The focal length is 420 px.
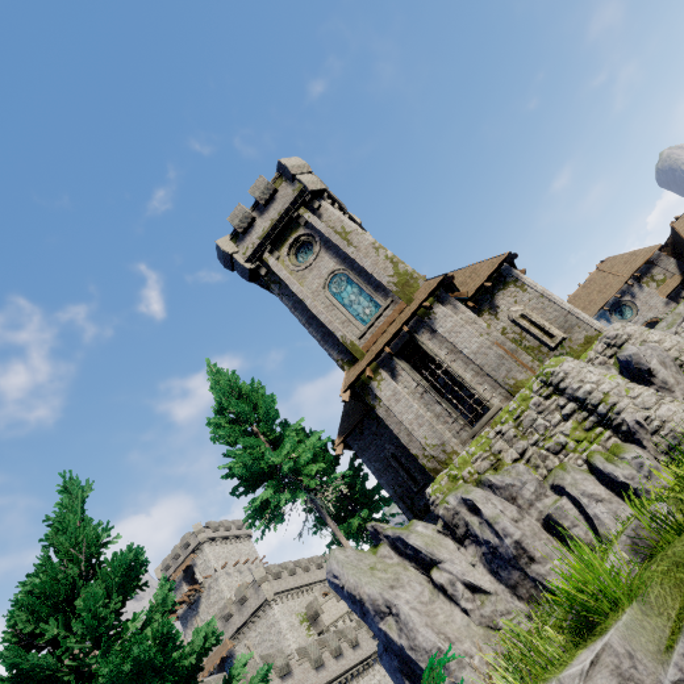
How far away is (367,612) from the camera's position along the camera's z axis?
42.6 feet

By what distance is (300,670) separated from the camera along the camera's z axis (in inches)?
1328

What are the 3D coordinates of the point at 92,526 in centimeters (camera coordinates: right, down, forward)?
(-561, 418, 966)

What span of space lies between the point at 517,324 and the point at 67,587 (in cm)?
1818

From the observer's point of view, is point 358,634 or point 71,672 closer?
point 71,672

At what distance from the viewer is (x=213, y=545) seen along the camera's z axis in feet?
214

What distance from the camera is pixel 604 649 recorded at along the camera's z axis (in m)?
3.58

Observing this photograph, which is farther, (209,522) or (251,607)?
(209,522)

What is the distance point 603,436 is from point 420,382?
6949mm

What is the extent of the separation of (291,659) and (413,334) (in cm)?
3146

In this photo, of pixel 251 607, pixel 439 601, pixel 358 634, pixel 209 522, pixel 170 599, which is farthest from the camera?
pixel 209 522

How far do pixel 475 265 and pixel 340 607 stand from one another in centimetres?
4664

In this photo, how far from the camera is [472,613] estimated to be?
38.4 feet

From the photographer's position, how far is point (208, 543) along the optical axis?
212 ft

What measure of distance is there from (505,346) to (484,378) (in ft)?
4.86

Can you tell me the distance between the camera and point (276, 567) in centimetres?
5250

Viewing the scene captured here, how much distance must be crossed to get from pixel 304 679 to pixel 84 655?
33421 millimetres

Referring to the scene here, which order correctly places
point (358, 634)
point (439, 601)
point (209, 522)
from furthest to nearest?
point (209, 522) > point (358, 634) > point (439, 601)

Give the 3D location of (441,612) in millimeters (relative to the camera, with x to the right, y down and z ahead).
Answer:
(2984, 8092, 12189)

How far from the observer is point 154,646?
24.7ft

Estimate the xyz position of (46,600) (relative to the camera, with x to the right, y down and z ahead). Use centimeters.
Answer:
(-566, 497, 822)

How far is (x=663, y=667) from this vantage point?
3.30m

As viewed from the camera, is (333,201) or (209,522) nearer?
(333,201)
